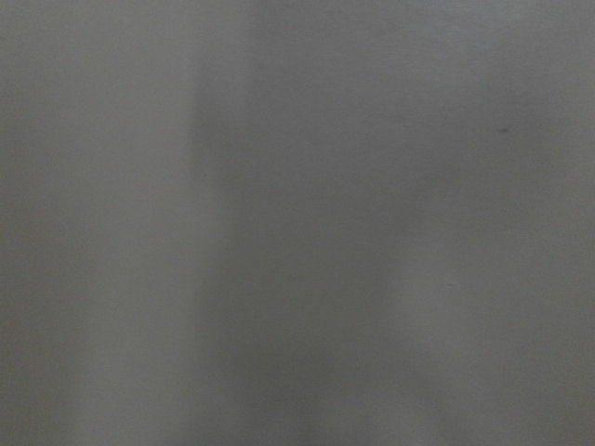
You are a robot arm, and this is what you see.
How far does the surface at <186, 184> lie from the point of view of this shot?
28.1 centimetres
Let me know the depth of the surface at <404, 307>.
26.4 centimetres
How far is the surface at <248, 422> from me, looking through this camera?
28.8 centimetres
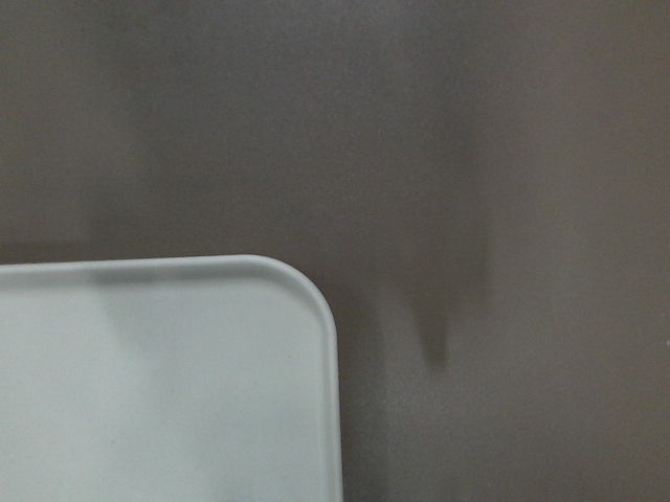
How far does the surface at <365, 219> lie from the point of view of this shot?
19.6 centimetres
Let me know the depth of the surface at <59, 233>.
19.3 centimetres
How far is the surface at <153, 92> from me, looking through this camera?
18.7 centimetres
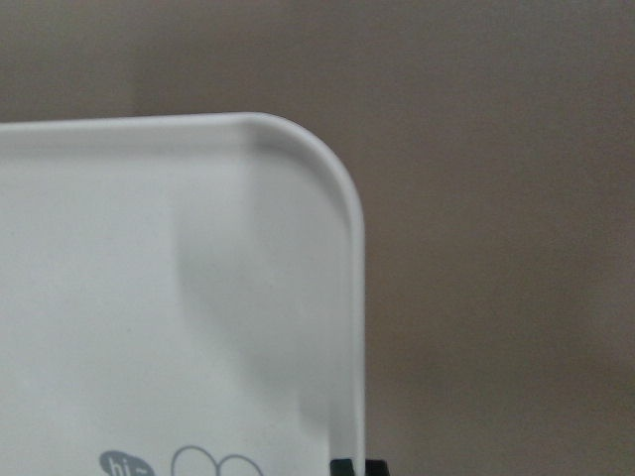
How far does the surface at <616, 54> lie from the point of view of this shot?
20.1 centimetres
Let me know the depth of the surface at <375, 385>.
26.4 centimetres
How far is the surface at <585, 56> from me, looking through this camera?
20.5 centimetres
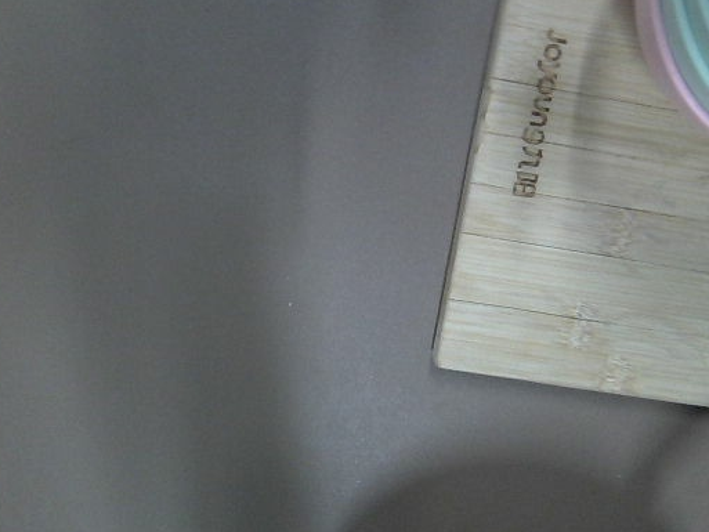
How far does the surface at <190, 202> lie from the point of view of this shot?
29.5 centimetres
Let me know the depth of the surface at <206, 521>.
32.5 centimetres
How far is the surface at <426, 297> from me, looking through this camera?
30.1 centimetres
